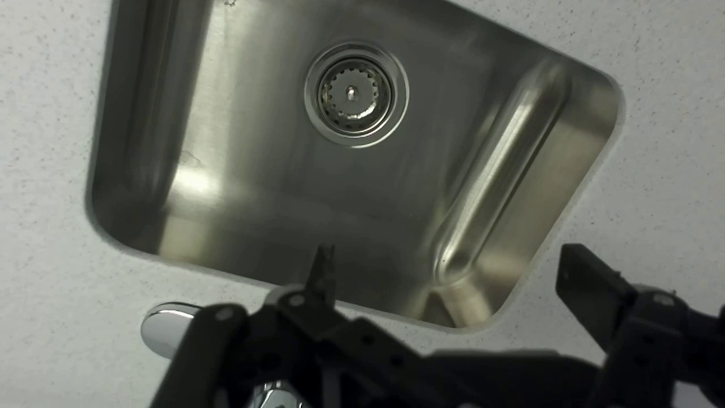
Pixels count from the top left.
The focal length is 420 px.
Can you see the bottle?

No

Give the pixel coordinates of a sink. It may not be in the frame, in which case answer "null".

column 255, row 170

